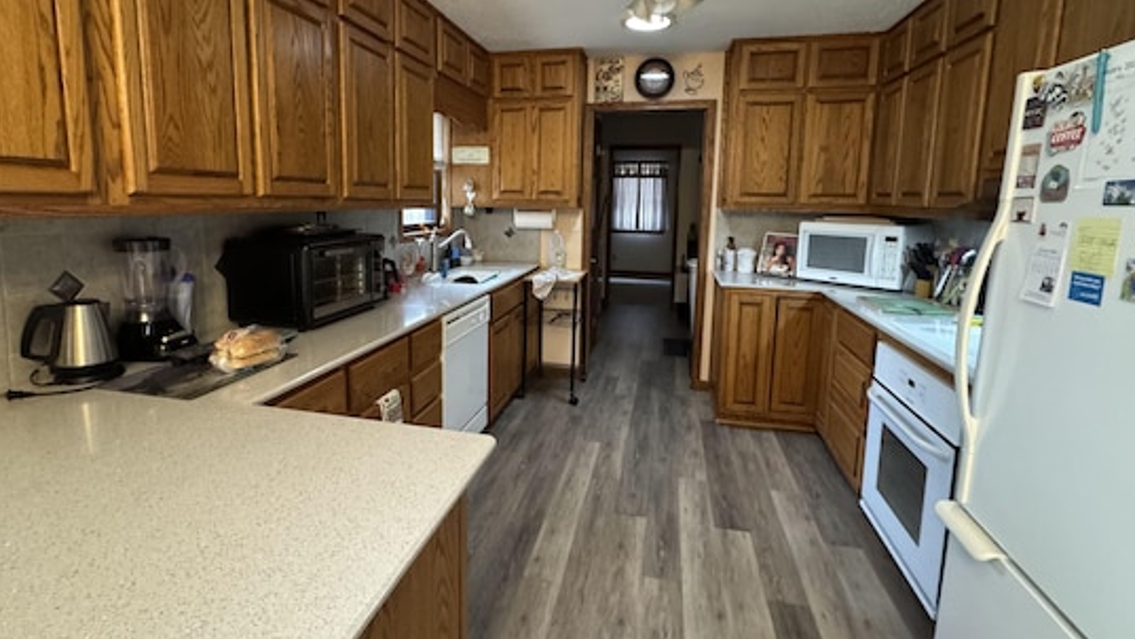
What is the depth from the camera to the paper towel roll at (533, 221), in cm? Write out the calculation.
Edges: (512, 220), (555, 220)
Real size across the view: about 31.8 cm
Size in pixels = 555 - 512 = 43 px
Focal length: about 530 px
Depth = focal length * real size / size in pixels = 530 * 31.8 / 43 = 392.0 cm
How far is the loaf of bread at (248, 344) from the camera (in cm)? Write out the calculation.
Edges: (213, 347), (282, 336)
Real size across the view: about 20.7 cm
Size in pixels = sqrt((282 - 213)^2 + (347 - 336)^2) = 70 px
Depth = focal length * real size / size in pixels = 530 * 20.7 / 70 = 156.7 cm
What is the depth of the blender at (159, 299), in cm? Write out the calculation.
Edges: (151, 236), (157, 360)
Real size across the view: about 38.1 cm
Size in pixels = sqrt((157 - 151)^2 + (360 - 236)^2) = 124 px
Depth = focal length * real size / size in pixels = 530 * 38.1 / 124 = 162.8 cm
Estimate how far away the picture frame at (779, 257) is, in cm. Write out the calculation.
Edges: (777, 231), (777, 277)
Real size across the view: about 30.4 cm
Size in pixels = 277 - 231 = 46 px
Depth = focal length * real size / size in pixels = 530 * 30.4 / 46 = 350.3 cm
